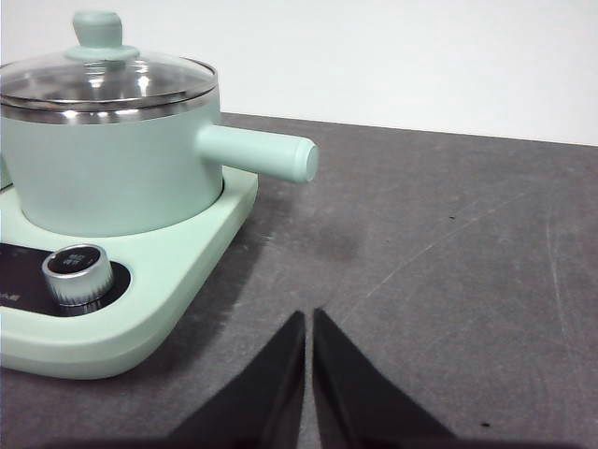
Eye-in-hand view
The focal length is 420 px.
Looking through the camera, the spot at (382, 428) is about 6.8 centimeters away.
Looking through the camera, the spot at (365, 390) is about 7.8 centimeters away.
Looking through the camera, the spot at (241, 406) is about 7.4 centimeters away.
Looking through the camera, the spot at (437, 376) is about 27.0 centimeters away.
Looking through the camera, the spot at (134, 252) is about 27.8 centimeters away.
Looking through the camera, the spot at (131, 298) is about 23.9 centimeters away.
